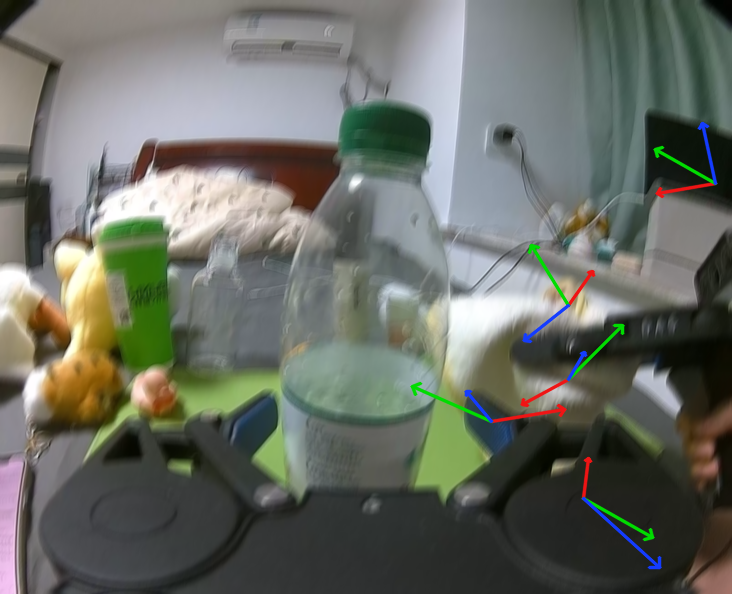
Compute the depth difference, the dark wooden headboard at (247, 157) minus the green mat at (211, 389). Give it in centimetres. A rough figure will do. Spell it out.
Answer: one hundred fifty-three centimetres
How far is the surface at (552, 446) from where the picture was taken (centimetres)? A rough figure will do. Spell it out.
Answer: eight centimetres
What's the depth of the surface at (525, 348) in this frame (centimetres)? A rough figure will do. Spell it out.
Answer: twenty centimetres
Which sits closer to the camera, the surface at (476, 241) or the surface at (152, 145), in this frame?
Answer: the surface at (476, 241)
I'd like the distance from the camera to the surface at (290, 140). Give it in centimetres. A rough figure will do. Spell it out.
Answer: one hundred ninety-five centimetres
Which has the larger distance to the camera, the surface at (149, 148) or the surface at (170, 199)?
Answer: the surface at (149, 148)
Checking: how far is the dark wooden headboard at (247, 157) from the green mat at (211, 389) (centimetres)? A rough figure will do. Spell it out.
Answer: one hundred ninety-six centimetres
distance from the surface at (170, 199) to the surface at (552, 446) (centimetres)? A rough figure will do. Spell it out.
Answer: one hundred thirty-nine centimetres
